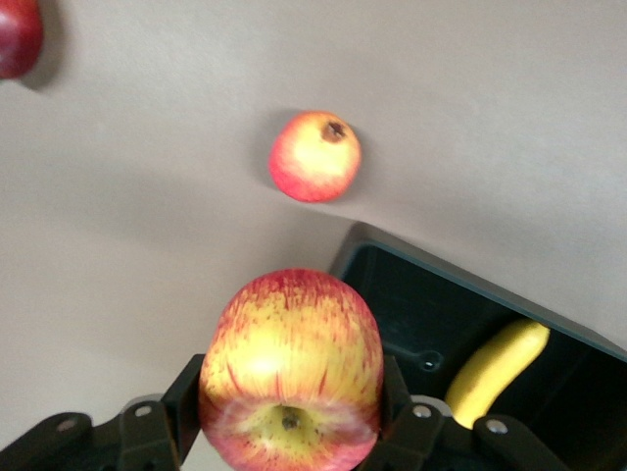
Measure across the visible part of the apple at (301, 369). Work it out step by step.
True size ≈ 6.2 cm
Endpoints: (201, 369), (382, 369)
Apparent size = 382 - 201 = 181 px
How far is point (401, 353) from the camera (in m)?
0.430
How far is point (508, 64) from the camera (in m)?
0.343
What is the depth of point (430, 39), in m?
0.339
